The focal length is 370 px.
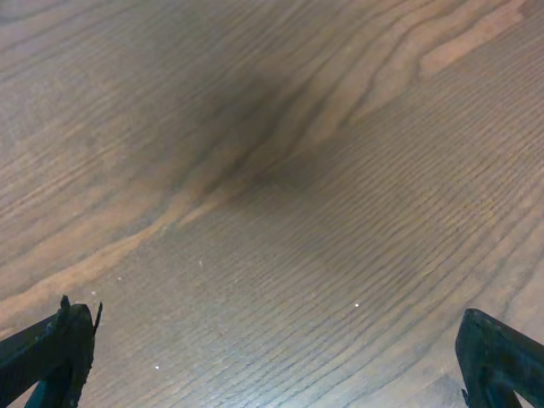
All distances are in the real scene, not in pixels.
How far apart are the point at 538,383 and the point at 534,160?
0.257 m

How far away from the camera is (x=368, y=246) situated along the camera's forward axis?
26.2 cm

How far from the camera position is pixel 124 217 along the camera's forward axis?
277 mm

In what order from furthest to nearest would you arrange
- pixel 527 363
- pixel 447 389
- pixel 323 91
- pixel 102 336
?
pixel 323 91 > pixel 102 336 > pixel 447 389 > pixel 527 363

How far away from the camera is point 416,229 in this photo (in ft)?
0.862

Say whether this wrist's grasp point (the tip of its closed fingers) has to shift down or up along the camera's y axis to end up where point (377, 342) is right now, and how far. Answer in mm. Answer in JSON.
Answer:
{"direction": "down", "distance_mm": 59}

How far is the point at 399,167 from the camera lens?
0.274m

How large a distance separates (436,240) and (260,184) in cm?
13.4

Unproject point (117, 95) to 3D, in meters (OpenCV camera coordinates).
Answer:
(-0.127, -0.089, 0.302)

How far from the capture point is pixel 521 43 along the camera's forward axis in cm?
29.1

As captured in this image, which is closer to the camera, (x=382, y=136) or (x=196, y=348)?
(x=196, y=348)

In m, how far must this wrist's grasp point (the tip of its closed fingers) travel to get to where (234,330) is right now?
0.170

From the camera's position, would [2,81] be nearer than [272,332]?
No

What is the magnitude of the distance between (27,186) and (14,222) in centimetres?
3.0

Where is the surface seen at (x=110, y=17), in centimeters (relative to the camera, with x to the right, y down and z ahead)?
(-14.1, -16.3, 32.0)

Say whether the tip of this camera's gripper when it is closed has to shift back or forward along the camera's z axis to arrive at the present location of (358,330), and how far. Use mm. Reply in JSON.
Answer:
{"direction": "forward", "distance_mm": 155}

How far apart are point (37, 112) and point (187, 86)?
4.97 inches

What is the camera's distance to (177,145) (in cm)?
28.8

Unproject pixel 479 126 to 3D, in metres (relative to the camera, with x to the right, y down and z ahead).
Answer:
(0.159, -0.059, 0.277)

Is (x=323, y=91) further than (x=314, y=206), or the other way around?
(x=323, y=91)

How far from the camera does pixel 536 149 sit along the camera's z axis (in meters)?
0.271

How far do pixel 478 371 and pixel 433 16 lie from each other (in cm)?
30.3

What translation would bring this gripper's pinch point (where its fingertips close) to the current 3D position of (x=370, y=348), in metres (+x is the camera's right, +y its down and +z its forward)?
(0.066, 0.063, 0.152)

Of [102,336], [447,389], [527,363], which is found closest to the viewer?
[527,363]

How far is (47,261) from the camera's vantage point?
0.273m

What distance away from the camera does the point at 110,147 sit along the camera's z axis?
291mm

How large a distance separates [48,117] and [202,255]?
0.575 feet
